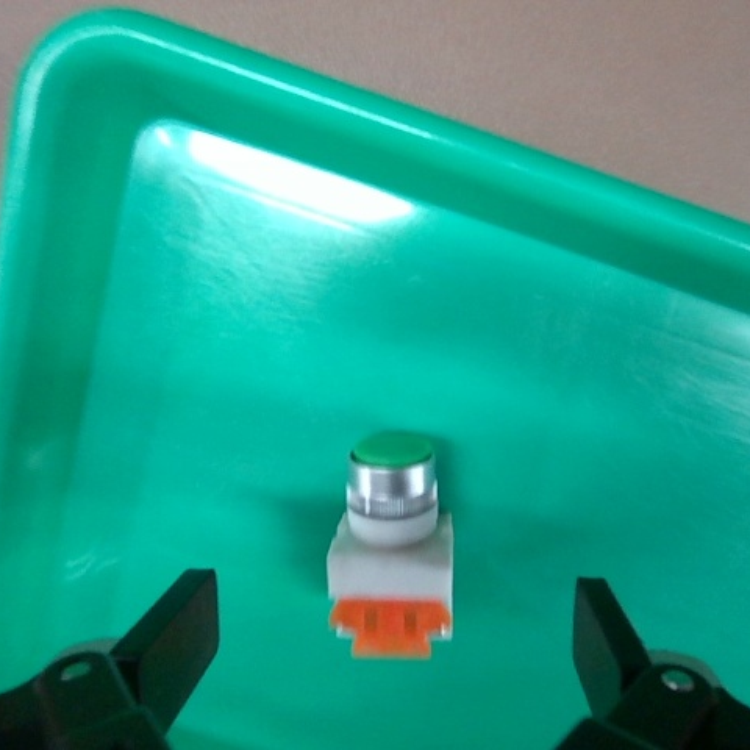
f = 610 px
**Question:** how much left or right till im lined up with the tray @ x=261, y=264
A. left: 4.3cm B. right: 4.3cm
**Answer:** A. left: 4.3cm

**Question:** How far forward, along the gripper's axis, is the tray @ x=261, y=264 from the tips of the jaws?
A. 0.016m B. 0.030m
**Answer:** B. 0.030m

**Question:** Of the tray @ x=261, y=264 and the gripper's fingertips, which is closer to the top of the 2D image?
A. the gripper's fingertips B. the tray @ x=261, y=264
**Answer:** B. the tray @ x=261, y=264

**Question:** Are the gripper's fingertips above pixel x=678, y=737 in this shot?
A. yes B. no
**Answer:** A. yes

